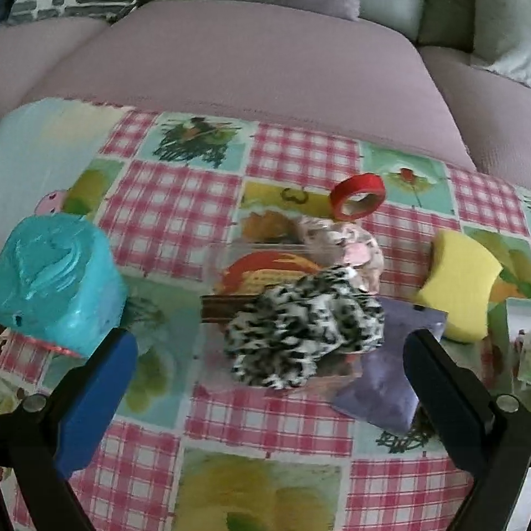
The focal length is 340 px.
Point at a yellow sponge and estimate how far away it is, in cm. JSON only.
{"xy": [464, 271], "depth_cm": 27.0}
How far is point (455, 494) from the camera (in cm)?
18.5
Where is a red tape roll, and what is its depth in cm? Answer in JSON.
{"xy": [369, 183], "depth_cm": 28.7}
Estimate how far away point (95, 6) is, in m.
0.632
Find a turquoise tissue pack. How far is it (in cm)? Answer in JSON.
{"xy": [55, 288], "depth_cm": 16.9}
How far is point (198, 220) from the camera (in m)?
0.308
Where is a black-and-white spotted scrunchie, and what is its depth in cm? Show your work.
Position in the image: (276, 341)
Edges: (279, 285), (317, 360)
Apparent size = √((317 - 279)² + (360 - 285)²) = 84 px
True size ≈ 4.2 cm
Distance from the camera = focal length · true size / apparent size = 340 · 4.2 / 84 = 17.0 cm
